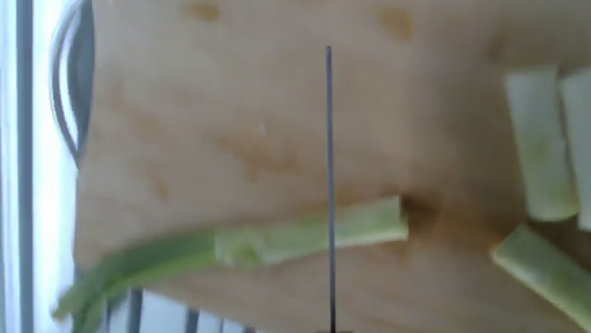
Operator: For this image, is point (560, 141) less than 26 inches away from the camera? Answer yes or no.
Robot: Yes.
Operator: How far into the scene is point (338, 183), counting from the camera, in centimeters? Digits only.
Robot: 33.4
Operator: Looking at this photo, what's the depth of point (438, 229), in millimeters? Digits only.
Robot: 327
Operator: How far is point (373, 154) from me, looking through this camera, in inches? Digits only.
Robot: 12.7
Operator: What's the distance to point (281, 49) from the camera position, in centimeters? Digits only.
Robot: 31.8
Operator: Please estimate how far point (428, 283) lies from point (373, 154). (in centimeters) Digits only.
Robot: 8.2
